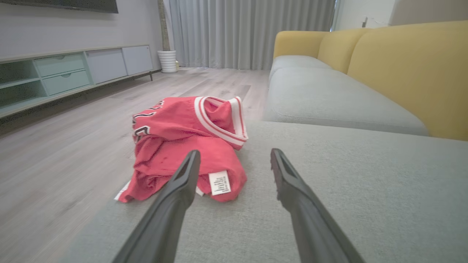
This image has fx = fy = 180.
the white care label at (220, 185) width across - 2.6 centimeters
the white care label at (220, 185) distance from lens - 24.5 centimeters
